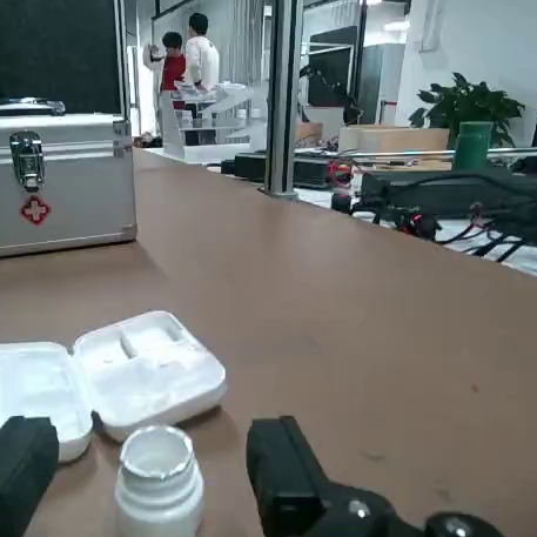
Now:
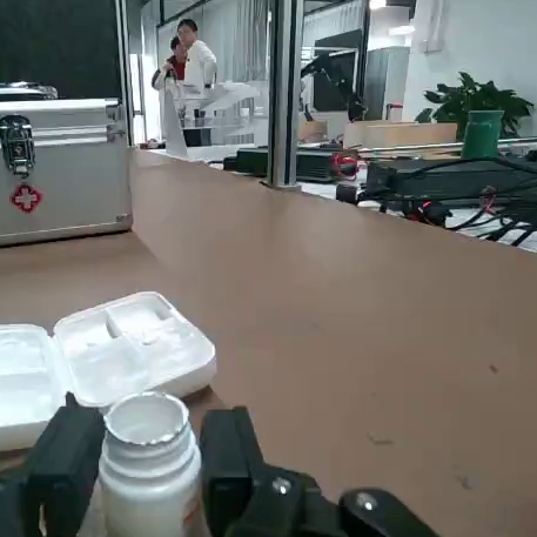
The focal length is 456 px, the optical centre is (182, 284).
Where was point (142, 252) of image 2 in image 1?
[147, 262]
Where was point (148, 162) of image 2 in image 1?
[147, 164]
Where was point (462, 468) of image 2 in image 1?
[444, 482]
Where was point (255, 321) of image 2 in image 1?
[258, 338]
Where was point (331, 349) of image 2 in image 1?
[329, 367]
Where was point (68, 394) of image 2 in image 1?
[93, 413]
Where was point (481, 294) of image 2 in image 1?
[467, 312]
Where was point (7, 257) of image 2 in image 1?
[18, 268]
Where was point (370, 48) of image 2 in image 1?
[366, 45]
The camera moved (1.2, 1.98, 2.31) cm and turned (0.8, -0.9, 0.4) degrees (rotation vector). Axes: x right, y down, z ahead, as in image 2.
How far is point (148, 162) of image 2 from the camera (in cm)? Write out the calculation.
Match in image 1: (147, 164)
Lens distortion: small
Without the rotation = (147, 164) rotated by (-0.8, 0.9, -0.4) degrees = (153, 171)
Shift in y = 171 - 162 = 9 px, too small to triangulate
Estimated depth: about 134.5 cm
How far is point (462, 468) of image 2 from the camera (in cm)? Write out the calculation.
Match in image 1: (444, 482)
Lens distortion: small
Without the rotation = (444, 482) rotated by (-0.8, 0.9, -0.4) degrees = (457, 490)
Shift in y = 490 - 468 = 22 px
Pixels from centre = 490 - 284 = 206 px
Depth = (focal length * move down - pixels from centre * move ahead) / shift = (456 * 1.98 - 206 * 2.31) / 22 = (902.88 - 475.86) / 22 = 427.02 / 22 = 19.4 cm
